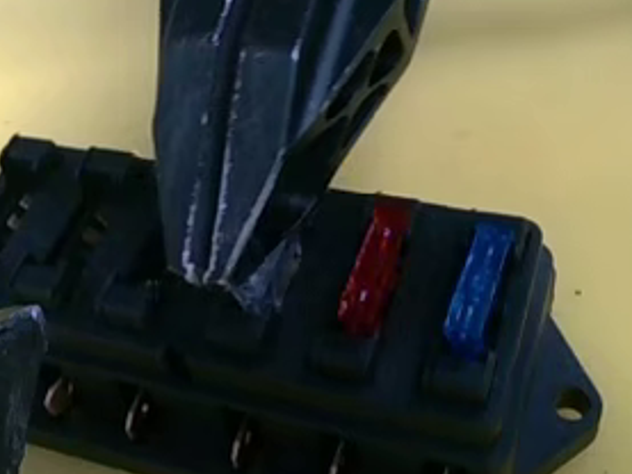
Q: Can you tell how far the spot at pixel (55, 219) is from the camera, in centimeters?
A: The depth is 13.5 centimeters.
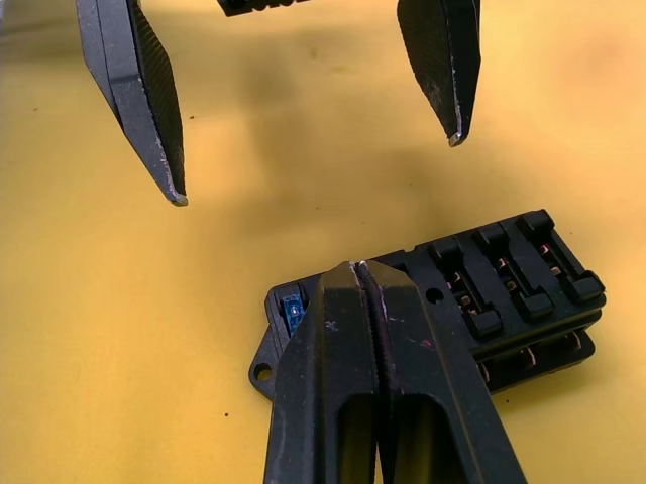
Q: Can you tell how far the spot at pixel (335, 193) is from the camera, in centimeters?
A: The depth is 16.1 centimeters.
